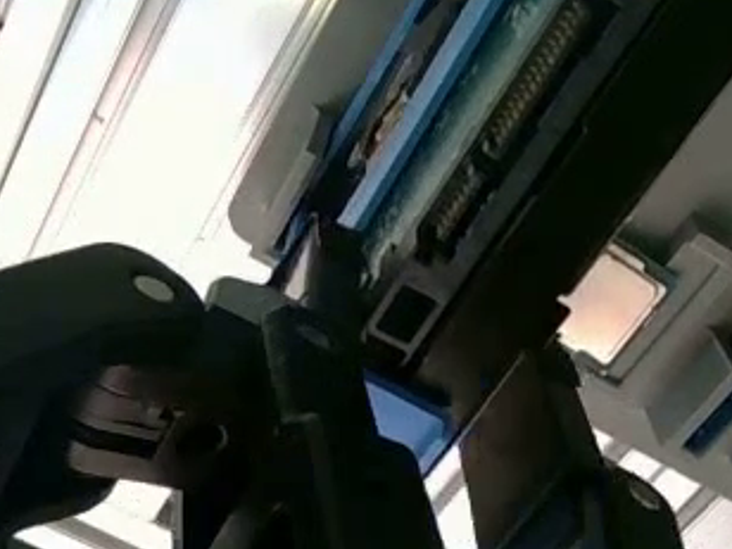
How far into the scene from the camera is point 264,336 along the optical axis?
0.12 metres

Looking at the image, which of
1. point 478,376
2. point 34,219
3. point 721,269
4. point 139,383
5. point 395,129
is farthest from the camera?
point 34,219

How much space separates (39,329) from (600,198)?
6.9 cm

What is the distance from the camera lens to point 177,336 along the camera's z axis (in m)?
0.11

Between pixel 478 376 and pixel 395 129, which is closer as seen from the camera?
pixel 478 376

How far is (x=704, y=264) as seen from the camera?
0.906 feet

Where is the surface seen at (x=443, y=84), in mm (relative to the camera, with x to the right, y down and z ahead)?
(13, -32, 165)

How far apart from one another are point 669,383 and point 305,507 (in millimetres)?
235

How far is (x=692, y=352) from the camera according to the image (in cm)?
29.5

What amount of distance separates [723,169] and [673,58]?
17.5 centimetres

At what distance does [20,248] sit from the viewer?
0.30 meters

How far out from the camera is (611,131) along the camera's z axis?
11.6 cm

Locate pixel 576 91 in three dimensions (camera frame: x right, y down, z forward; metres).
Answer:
(0.025, -0.022, 0.116)

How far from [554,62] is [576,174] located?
0.046 feet

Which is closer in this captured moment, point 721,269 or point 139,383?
point 139,383

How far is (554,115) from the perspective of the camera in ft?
0.39

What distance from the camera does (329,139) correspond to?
0.26 metres

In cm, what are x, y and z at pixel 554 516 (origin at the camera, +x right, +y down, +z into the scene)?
(2.5, 3.1, 12.0)

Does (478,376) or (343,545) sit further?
(478,376)

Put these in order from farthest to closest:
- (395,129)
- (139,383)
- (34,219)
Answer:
(34,219) > (395,129) > (139,383)

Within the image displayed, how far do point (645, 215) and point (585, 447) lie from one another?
16.9cm

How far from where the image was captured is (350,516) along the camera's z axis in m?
0.09

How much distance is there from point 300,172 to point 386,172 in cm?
8.1
